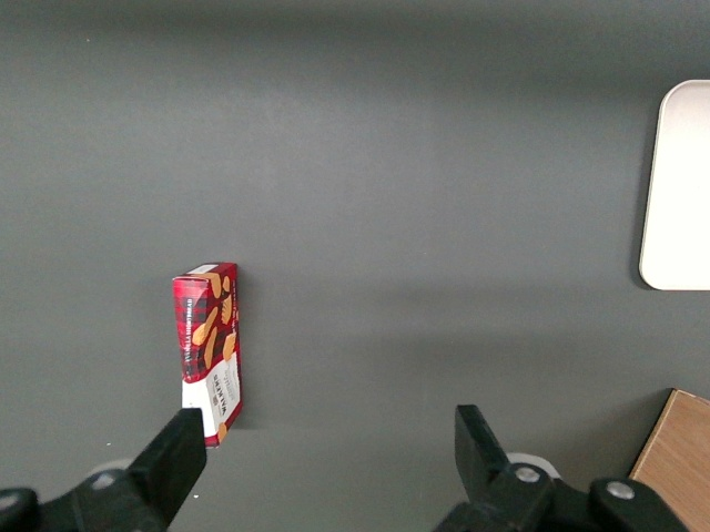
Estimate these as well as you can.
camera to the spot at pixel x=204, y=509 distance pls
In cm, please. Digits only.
59.7

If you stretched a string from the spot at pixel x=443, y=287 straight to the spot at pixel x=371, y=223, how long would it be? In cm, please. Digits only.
12.3

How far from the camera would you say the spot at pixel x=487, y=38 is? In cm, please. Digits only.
50.3

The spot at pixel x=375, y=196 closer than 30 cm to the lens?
Nope

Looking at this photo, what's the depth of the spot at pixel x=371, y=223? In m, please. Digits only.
0.536

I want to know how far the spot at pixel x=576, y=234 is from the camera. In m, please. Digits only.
0.542

